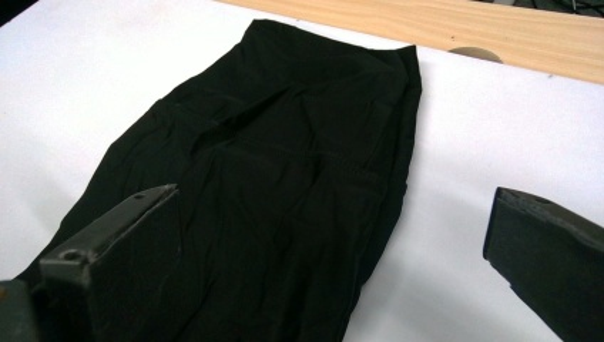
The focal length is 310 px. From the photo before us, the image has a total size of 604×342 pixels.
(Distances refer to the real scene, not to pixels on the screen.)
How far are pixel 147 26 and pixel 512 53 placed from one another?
354 millimetres

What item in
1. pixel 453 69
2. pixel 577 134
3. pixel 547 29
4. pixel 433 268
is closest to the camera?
pixel 433 268

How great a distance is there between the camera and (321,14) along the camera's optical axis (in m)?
0.316

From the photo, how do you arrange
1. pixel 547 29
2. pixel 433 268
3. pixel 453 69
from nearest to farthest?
pixel 433 268 < pixel 453 69 < pixel 547 29

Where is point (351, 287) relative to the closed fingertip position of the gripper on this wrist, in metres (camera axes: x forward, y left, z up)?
(0.025, -0.013, -0.045)

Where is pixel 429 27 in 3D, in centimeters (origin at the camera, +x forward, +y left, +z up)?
(27.3, -11.3, 12.7)

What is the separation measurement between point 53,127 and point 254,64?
193 mm

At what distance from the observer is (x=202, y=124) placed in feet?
0.641

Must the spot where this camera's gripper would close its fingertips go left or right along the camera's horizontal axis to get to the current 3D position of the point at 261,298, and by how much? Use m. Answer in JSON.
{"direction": "left", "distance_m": 0.028}

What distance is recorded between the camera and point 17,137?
27.8 centimetres

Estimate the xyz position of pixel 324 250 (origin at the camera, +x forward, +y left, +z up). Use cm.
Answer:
(14.7, -1.1, -3.7)

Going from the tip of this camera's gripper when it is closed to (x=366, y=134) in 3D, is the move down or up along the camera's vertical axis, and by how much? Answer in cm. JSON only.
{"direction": "up", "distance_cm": 2.6}

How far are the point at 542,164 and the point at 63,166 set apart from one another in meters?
0.327

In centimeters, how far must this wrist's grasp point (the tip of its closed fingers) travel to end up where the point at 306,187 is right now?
5.3

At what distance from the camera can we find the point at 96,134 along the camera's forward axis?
25.6cm

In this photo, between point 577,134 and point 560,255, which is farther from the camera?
point 577,134

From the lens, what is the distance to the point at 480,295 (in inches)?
5.42

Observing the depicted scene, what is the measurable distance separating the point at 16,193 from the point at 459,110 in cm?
32.7

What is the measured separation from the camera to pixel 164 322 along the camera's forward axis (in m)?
0.155

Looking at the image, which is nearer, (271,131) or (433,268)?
(433,268)

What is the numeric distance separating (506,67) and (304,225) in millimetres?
173

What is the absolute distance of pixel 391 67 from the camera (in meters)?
0.197

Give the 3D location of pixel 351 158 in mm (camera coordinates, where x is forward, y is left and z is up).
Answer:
(160, -26, 6)

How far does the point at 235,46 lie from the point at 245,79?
0.144 ft

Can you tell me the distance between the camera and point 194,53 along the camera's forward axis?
0.949ft

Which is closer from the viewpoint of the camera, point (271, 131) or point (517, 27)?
point (271, 131)

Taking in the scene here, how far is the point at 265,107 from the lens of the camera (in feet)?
0.663
